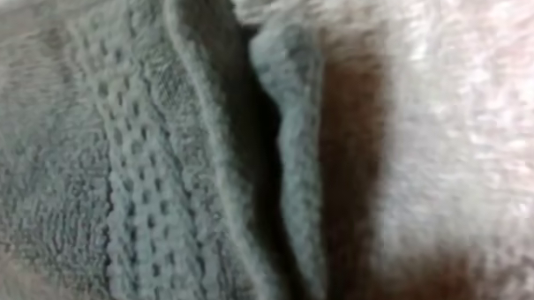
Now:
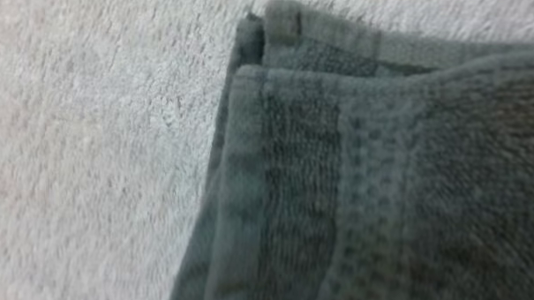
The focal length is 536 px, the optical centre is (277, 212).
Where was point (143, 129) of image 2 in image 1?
out of view
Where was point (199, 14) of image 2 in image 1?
out of view
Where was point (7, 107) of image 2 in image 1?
out of view
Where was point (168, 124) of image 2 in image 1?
out of view
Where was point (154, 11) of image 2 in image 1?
out of view
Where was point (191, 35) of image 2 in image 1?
out of view
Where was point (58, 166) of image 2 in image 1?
out of view
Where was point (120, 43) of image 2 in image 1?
out of view
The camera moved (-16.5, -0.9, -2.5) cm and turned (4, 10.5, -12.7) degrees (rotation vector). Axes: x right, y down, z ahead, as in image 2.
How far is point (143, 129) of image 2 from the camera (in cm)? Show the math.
Match in image 1: out of view, so can't triangulate
Depth ≈ 21.5 cm
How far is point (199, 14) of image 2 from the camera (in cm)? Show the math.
Match in image 1: out of view, so can't triangulate
Depth ≈ 20.3 cm
